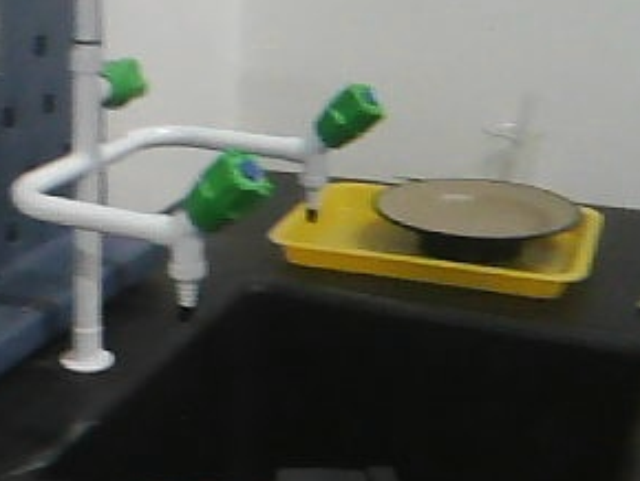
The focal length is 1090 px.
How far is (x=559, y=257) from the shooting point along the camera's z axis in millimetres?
1239

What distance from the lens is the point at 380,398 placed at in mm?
1107

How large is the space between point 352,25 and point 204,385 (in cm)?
62.7

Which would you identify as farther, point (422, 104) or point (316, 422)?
point (422, 104)

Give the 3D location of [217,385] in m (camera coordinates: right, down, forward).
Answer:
(-0.102, 0.145, 1.079)

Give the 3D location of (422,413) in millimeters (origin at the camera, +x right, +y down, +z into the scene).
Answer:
(101, 172, 1094)

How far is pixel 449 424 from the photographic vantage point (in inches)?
42.77

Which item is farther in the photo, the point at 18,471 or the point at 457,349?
the point at 457,349

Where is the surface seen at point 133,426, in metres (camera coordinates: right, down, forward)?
(-0.159, 0.160, 0.912)

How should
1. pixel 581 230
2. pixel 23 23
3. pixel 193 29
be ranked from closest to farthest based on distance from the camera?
pixel 23 23, pixel 581 230, pixel 193 29

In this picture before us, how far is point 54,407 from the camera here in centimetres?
86.4

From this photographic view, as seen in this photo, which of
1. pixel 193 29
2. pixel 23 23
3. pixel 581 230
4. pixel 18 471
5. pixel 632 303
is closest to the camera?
pixel 18 471

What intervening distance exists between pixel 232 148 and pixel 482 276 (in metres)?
0.336

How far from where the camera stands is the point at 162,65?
4.419 ft

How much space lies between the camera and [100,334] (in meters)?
0.942

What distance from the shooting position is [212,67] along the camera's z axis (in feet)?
4.894

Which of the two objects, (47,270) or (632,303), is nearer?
(47,270)

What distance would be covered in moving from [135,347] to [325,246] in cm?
30.6

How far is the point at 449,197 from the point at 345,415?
35.4 cm

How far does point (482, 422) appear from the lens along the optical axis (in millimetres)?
1073

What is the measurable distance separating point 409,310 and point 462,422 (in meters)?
0.120

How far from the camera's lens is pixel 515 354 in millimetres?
1047

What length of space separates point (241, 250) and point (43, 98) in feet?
1.014
